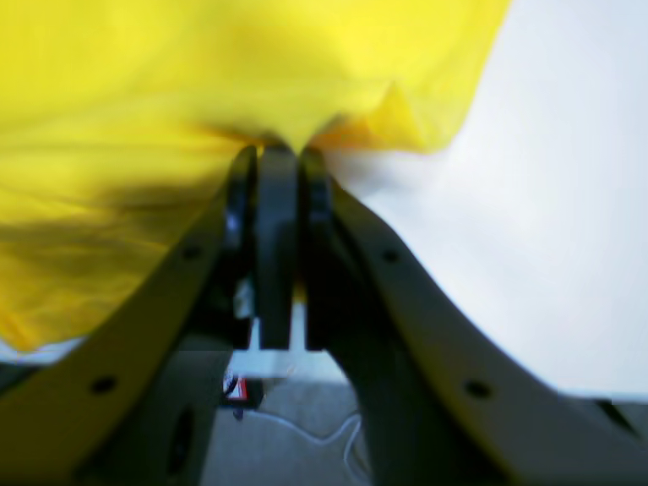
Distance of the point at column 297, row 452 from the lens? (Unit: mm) 1144
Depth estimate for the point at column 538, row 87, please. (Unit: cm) 19
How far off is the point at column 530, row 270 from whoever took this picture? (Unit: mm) 207
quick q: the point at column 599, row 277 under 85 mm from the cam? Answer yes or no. No.
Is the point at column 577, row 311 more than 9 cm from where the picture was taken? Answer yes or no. Yes.
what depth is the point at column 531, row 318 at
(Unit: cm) 21
